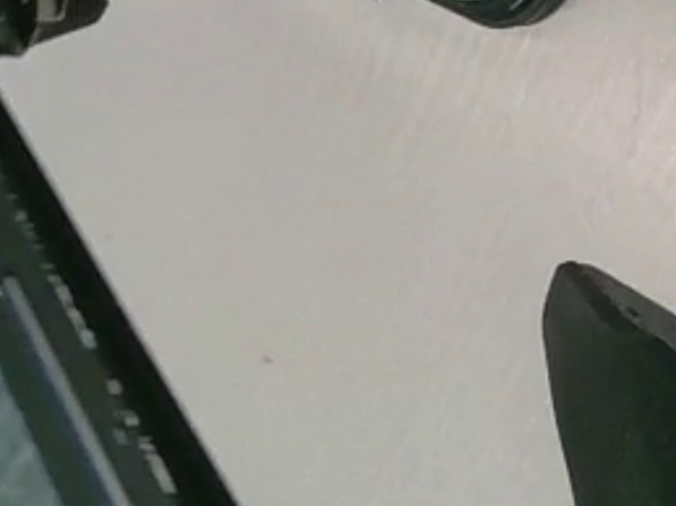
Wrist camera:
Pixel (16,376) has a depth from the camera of 0.586 m.
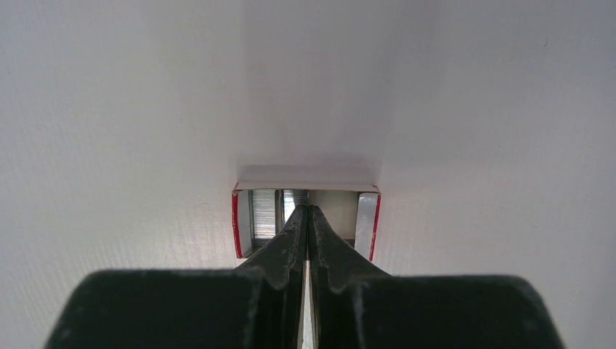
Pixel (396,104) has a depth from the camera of 0.136 m.
